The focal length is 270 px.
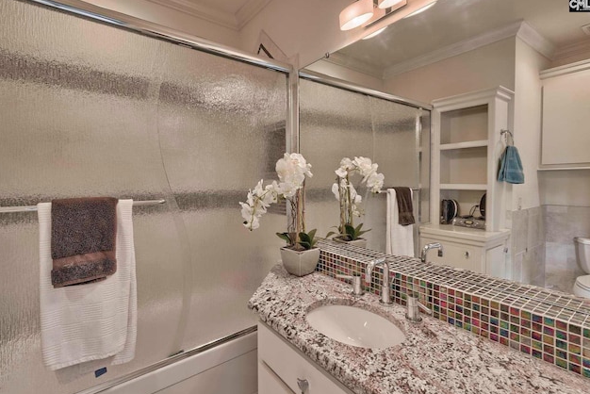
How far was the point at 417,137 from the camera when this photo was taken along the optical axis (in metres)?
1.04

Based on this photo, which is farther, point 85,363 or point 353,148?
point 353,148

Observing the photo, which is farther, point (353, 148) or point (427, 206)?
point (353, 148)

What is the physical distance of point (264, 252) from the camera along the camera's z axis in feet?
4.97

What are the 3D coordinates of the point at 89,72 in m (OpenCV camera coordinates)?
(-0.79, -0.48, 1.05)

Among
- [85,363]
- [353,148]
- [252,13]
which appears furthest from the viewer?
[252,13]

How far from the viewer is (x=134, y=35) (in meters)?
1.12

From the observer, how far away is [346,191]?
1.35 m

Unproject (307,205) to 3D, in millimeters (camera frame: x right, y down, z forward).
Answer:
(71, 45, 1516)

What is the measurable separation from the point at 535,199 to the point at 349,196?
719 mm

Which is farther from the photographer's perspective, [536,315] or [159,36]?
[159,36]

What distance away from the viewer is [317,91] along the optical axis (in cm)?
154

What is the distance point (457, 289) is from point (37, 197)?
4.71ft

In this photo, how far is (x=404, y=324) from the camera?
81 cm

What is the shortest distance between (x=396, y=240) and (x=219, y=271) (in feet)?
2.80

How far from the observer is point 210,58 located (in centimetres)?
130

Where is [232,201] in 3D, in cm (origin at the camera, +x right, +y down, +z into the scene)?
(-32, 2, 138)

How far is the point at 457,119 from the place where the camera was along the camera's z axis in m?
0.91

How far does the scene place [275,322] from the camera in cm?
85

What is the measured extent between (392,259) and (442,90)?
25.7 inches

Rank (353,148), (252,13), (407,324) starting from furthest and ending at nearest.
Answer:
(252,13)
(353,148)
(407,324)

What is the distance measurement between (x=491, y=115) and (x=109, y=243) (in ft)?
4.44

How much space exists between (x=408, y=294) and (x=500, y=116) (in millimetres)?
622
